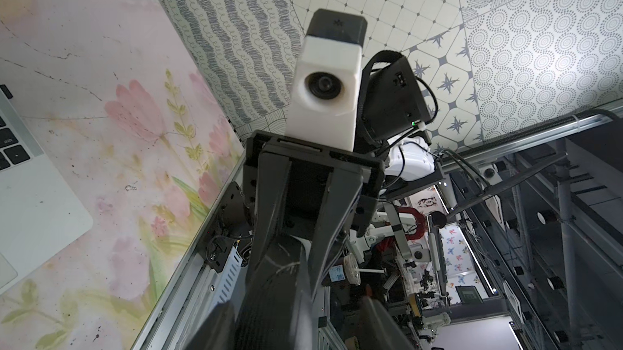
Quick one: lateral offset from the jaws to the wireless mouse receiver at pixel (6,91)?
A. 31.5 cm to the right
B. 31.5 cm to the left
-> B
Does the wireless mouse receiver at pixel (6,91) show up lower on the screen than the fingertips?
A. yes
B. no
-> B
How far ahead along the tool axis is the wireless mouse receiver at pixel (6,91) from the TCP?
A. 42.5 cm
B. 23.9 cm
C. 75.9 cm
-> B
